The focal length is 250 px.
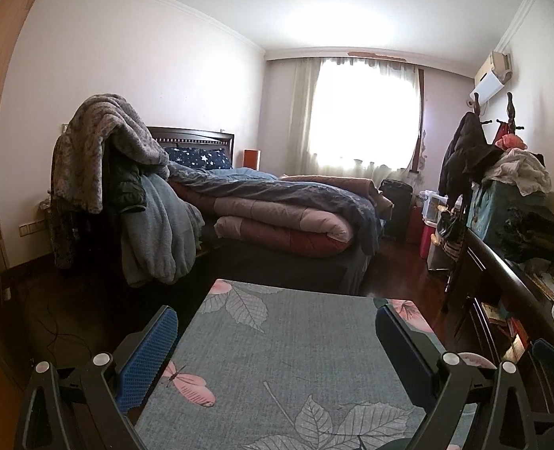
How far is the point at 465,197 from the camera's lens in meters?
1.446

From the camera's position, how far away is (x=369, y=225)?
784mm

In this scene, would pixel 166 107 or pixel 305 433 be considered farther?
pixel 166 107

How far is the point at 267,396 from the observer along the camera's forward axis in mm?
308

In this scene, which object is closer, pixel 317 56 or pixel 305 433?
pixel 305 433

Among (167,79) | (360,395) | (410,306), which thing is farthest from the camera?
(167,79)

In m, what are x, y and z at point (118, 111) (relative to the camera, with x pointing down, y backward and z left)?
(-0.338, -0.545, 0.458)

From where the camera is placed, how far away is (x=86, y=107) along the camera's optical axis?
0.481 metres

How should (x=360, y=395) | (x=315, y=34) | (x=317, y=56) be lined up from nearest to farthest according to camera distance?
(x=360, y=395) → (x=315, y=34) → (x=317, y=56)

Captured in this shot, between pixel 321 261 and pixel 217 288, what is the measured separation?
384mm

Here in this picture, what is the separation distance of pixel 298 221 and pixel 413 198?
8.404ft

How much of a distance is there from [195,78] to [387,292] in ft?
9.500

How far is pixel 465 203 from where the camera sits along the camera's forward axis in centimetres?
146.5

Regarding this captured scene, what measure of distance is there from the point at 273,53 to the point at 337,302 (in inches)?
155.88

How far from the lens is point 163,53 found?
1.829 metres

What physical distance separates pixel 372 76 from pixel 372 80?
0.071 m

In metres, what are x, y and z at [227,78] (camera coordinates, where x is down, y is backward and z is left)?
(-1.947, -2.757, 0.647)

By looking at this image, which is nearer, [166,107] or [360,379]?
[360,379]

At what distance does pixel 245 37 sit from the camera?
2.733 m

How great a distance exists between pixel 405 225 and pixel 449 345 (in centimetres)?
191.8

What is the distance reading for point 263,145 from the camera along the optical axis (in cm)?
370.7

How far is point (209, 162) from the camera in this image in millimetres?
2329

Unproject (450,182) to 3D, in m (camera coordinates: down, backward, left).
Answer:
(-0.332, -1.463, -1.292)
